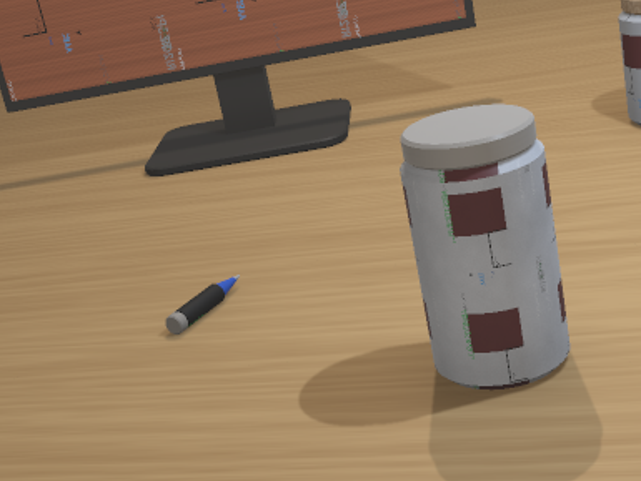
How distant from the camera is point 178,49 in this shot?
4.265 ft

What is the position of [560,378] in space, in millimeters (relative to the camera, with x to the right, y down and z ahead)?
(138, 80, 692)

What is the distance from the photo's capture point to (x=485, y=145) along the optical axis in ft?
2.10

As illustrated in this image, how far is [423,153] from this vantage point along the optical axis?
65.4 centimetres

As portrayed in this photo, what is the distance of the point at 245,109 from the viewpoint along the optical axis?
4.363ft

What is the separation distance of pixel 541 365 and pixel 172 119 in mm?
909

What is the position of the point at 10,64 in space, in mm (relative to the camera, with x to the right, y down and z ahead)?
(-336, -191, 1316)

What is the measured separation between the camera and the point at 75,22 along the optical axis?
1.30 metres

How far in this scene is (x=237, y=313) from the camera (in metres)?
0.88

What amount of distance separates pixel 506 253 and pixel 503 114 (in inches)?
3.17

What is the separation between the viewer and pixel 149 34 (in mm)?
1296

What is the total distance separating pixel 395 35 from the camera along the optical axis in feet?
4.21

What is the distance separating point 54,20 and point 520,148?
778 mm
